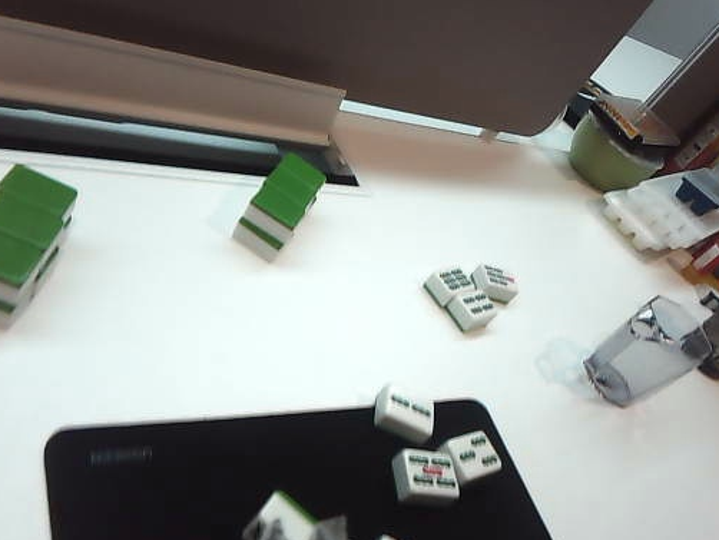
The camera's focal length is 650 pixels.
What is the distance between the camera and pixel (271, 416) (inches)? Number only. 18.2
Range to pixel (247, 367) (inches)? Number only. 19.1
Can you tell how far pixel (494, 324) is from the camera (inches)? Number only. 27.0
Which object has the greater depth, pixel (557, 490) or pixel (696, 69)? pixel (696, 69)
How far is pixel (673, 159) from me, looking through this camera (inches)? Number only. 48.6
